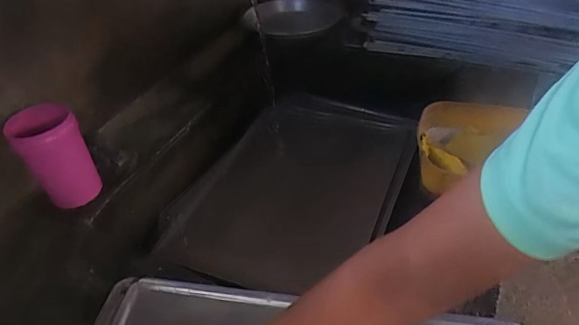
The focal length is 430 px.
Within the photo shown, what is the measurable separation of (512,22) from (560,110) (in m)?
0.69

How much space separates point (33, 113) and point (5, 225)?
170mm

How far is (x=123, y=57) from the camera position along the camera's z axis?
105.4 centimetres

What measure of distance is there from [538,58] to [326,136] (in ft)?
1.46

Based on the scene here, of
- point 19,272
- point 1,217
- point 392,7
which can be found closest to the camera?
point 19,272

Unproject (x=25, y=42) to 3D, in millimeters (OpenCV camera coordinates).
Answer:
(-411, -187, 661)

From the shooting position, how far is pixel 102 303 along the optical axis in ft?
1.70

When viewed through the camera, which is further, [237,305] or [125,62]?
[125,62]

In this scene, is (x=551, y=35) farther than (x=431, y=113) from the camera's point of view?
Yes

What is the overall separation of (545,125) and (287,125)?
78.1 centimetres

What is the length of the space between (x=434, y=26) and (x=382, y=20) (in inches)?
4.16

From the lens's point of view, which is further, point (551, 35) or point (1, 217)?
point (551, 35)

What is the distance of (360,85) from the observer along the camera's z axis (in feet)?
3.08

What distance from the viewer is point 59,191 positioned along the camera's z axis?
0.62 m

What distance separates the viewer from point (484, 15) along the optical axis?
809 mm

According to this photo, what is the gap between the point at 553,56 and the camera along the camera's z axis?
0.78m

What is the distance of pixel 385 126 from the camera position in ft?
3.03

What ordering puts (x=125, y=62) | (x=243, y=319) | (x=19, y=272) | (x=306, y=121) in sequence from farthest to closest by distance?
1. (x=125, y=62)
2. (x=306, y=121)
3. (x=19, y=272)
4. (x=243, y=319)

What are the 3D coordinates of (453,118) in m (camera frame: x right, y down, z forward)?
(0.258, -0.070, 0.671)

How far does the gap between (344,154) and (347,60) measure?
218 mm

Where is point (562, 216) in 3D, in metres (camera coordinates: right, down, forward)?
(0.136, 0.027, 0.214)

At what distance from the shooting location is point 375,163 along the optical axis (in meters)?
1.03

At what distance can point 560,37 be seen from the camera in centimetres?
76.6
